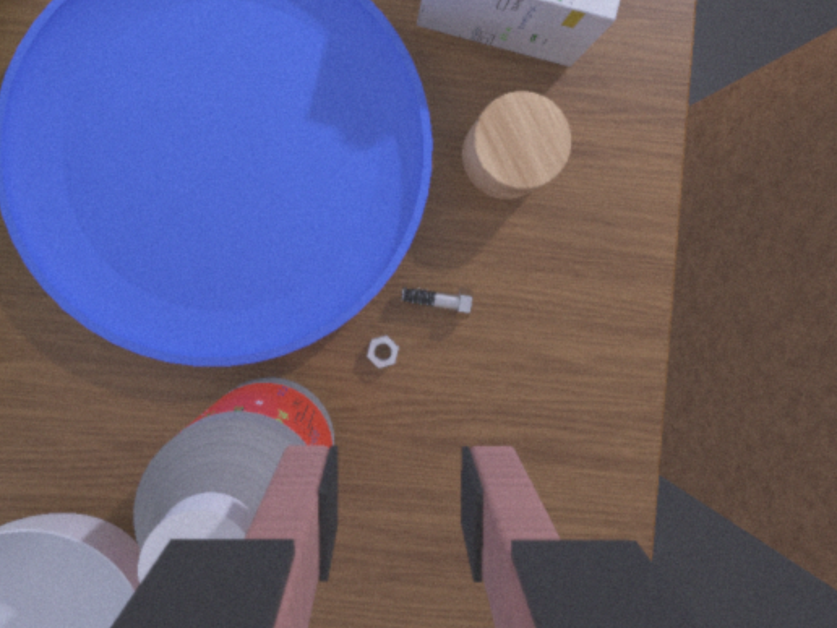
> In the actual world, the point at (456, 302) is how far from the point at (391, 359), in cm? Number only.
3.9
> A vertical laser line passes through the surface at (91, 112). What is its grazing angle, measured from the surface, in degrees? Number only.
90
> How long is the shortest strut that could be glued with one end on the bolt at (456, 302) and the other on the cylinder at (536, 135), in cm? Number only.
4.5
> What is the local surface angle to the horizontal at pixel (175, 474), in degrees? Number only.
55
